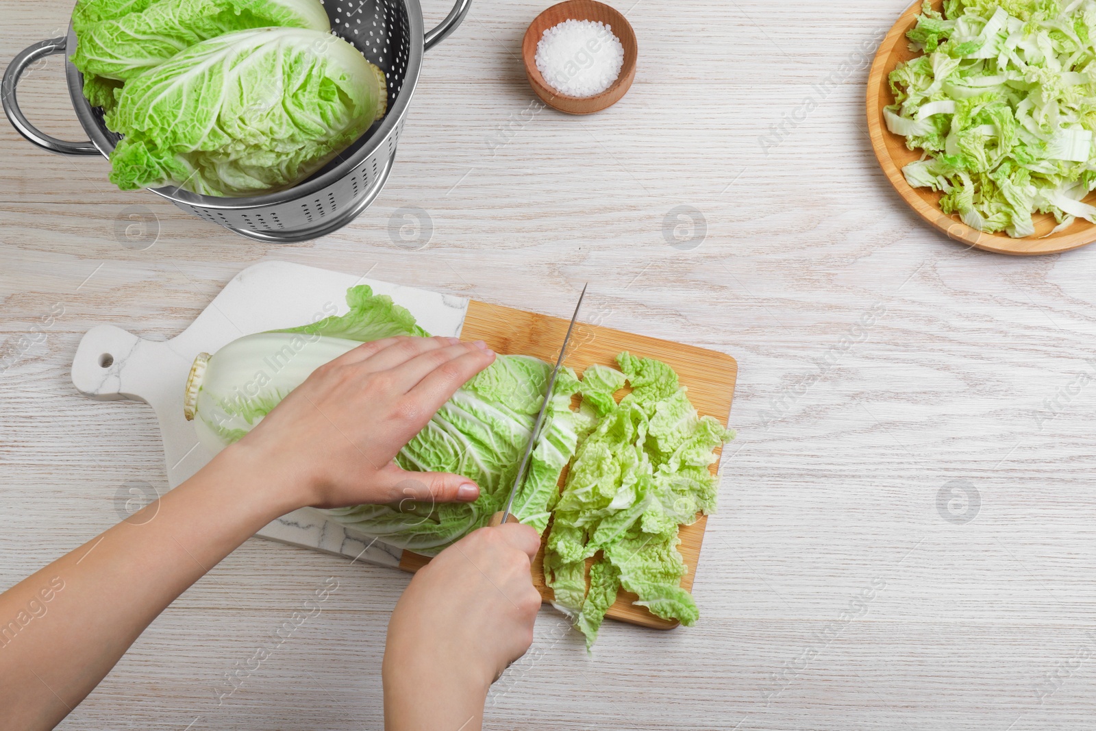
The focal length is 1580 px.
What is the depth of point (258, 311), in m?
0.903
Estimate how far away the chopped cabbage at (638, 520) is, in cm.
86.7
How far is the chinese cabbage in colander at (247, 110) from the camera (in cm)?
82.0
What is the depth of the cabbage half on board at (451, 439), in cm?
85.2
